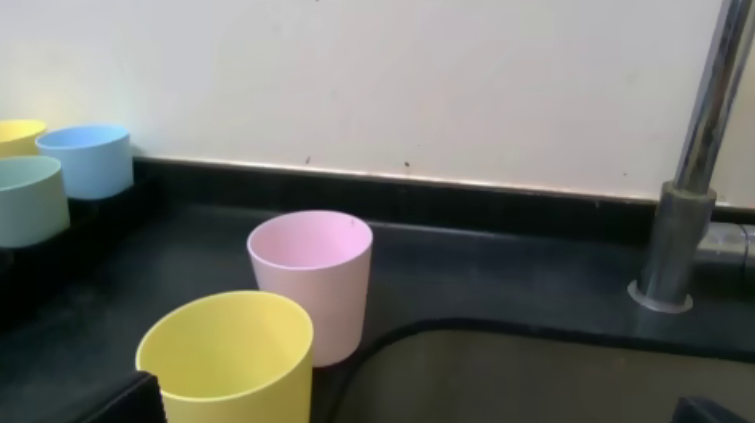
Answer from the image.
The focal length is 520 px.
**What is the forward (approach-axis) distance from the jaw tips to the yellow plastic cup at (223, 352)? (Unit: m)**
about 0.135 m

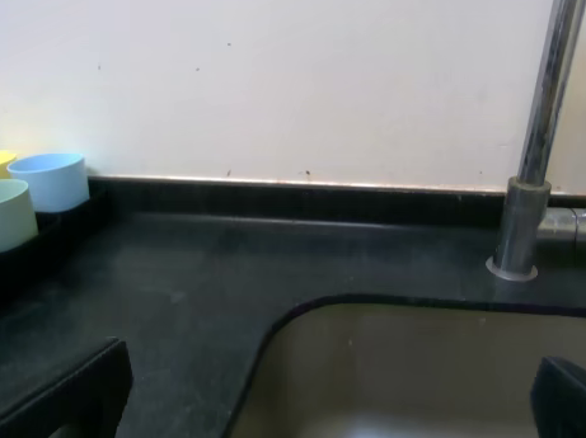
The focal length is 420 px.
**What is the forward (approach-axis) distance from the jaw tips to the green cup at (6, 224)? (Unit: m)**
about 0.263 m

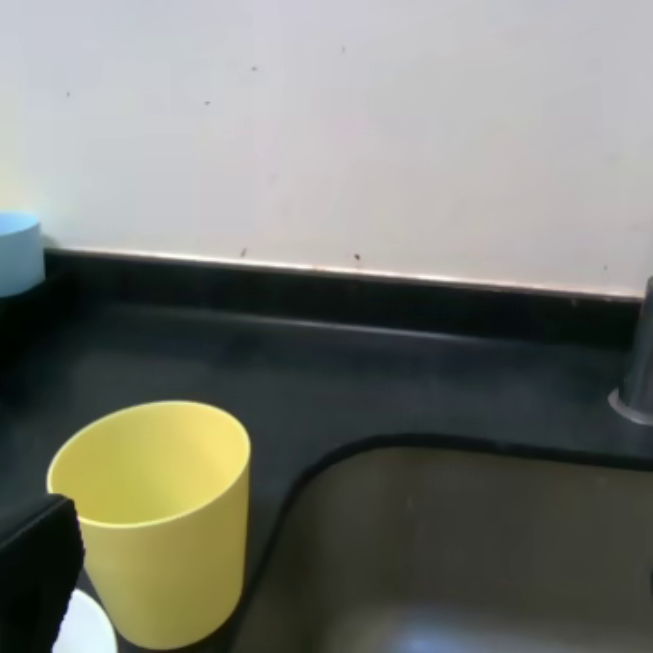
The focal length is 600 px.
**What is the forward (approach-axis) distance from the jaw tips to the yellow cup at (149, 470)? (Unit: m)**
about 0.135 m

